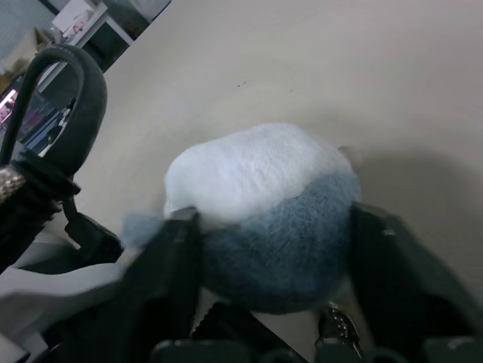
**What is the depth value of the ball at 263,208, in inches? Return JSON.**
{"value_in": 3.4}

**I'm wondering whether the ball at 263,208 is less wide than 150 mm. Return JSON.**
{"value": true}

